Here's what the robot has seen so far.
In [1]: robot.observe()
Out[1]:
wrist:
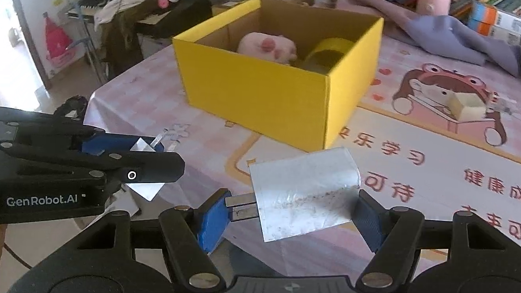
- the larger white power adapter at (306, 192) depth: 115 mm
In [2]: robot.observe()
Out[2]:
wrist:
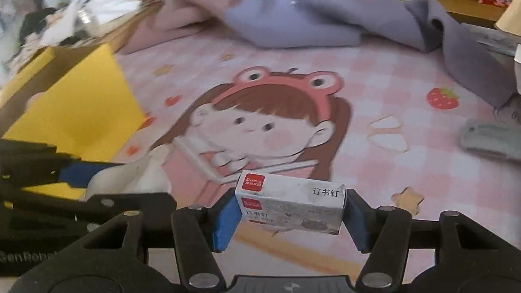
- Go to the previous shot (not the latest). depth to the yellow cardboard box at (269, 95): 344 mm
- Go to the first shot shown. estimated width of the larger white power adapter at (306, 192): 44 mm
